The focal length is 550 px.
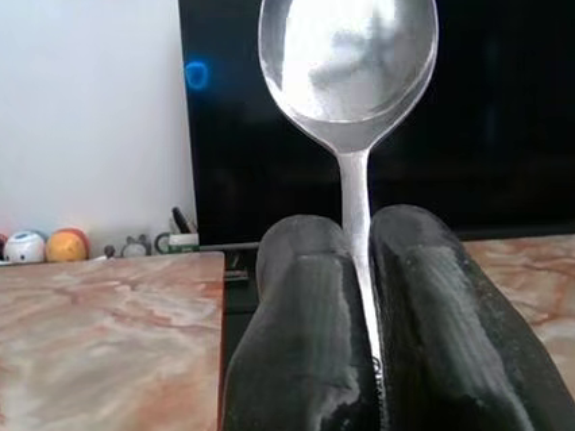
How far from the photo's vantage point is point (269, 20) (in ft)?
0.394

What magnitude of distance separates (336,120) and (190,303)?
60.2 cm

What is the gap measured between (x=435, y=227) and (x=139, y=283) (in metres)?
0.739

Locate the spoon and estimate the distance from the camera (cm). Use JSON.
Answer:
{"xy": [350, 41], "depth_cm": 11.8}

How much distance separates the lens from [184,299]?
70.8cm

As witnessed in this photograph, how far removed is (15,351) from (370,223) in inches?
22.89

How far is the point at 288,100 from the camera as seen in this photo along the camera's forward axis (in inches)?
4.75

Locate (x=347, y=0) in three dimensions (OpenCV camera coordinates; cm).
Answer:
(1.3, -4.6, 11.8)

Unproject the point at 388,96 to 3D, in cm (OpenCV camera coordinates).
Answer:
(2.1, -2.5, 11.7)

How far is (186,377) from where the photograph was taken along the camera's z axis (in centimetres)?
49.7

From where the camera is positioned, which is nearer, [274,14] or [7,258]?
[274,14]

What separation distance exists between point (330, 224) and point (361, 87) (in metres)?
0.037

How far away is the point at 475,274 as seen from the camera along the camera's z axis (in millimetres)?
75

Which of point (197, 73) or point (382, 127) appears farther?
point (197, 73)

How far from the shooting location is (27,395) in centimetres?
47.8

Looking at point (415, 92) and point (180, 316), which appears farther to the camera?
point (180, 316)

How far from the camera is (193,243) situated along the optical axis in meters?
1.391

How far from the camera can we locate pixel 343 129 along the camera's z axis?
11.8 cm
